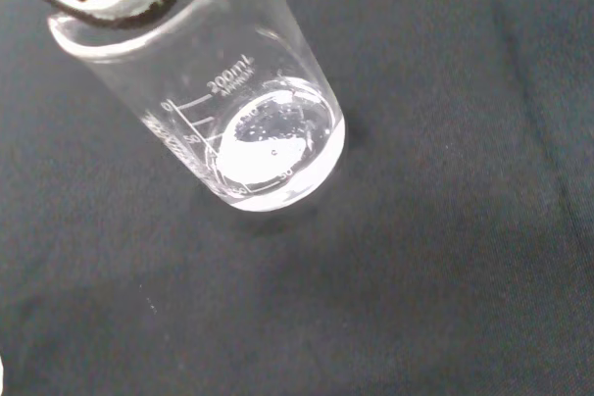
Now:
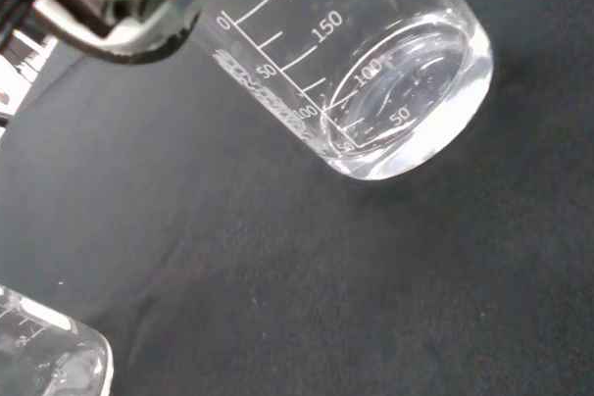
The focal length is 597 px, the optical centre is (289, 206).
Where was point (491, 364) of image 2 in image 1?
[352, 359]
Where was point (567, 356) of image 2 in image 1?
[399, 353]
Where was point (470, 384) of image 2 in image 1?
[338, 373]
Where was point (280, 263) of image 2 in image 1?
[174, 275]
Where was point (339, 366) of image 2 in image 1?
[238, 361]
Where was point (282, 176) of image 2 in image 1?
[165, 195]
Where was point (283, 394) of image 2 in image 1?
[191, 385]
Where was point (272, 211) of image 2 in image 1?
[159, 226]
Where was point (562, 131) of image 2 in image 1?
[393, 194]
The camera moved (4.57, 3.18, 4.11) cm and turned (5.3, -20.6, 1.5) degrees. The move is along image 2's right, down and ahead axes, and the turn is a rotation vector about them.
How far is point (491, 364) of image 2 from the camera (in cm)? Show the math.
In image 1: (352, 359)
Lens distortion: small
Corrected for the turn = (352, 359) rotated by (-5.3, 20.6, -1.5) degrees = (600, 437)
Parallax in x = 600 - 491 = 109 px
Pixels from centre = 600 - 289 = 311 px
Depth = (focal length × move right - pixels from centre × move ahead) / parallax = (597 × 4.57 - 311 × 4.11) / 109 = (2728.29 - 1278.21) / 109 = 1450.08 / 109 = 13.3 cm
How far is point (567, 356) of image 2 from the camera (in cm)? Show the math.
In image 1: (399, 353)
Lens distortion: small
Corrected for the turn = (399, 353) rotated by (-5.3, 20.6, -1.5) degrees = (662, 435)
Parallax in x = 662 - 567 = 95 px
Pixels from centre = 662 - 289 = 373 px
Depth = (focal length × move right - pixels from centre × move ahead) / parallax = (597 × 4.57 - 373 × 4.11) / 95 = (2728.29 - 1533.03) / 95 = 1195.26 / 95 = 12.6 cm
